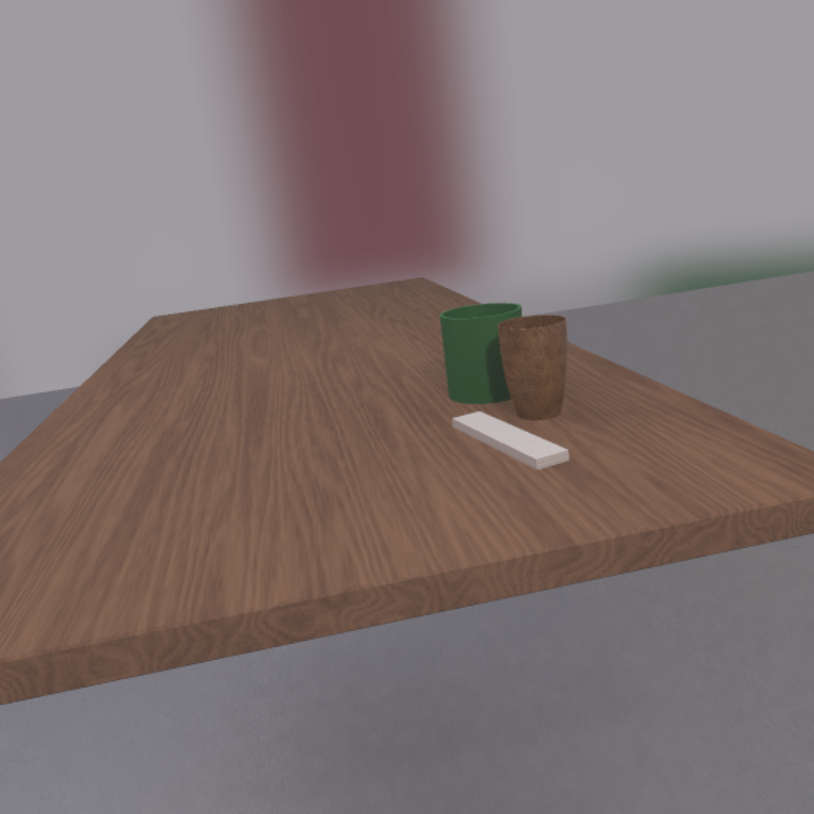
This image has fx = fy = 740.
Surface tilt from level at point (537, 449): 1 degree
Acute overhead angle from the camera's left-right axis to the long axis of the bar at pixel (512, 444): 66 degrees
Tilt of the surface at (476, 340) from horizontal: 90 degrees
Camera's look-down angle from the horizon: 16 degrees
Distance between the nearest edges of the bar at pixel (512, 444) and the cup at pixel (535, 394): 0.028 m
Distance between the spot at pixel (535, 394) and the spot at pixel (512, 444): 0.086 m
